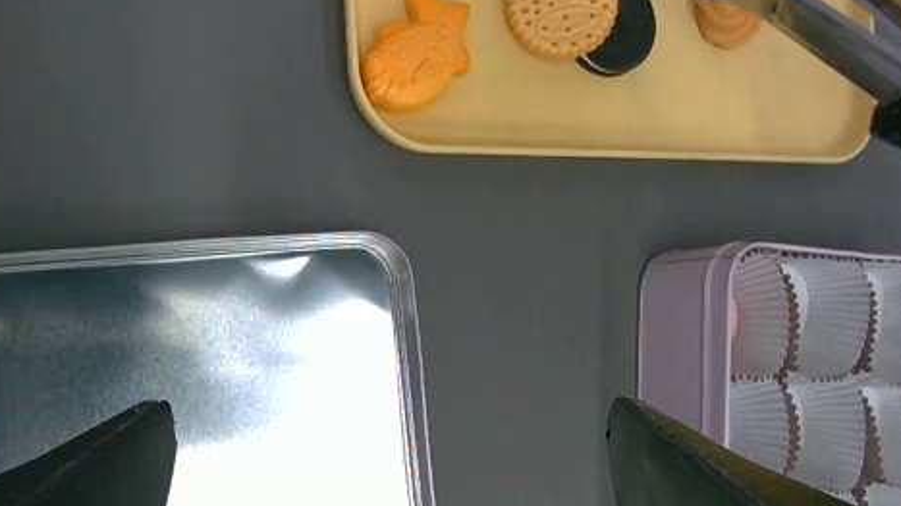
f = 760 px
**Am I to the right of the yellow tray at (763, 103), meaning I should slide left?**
no

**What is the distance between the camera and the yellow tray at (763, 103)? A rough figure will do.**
From where the picture was taken, the yellow tray at (763, 103) is about 40cm away.

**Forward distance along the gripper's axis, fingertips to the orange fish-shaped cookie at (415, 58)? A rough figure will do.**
Only counting the approach direction, the orange fish-shaped cookie at (415, 58) is forward of the fingertip plane by 20cm.

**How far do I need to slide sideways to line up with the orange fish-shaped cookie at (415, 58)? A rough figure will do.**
The lateral move that lines the hand up with the orange fish-shaped cookie at (415, 58) is 1cm to the right.

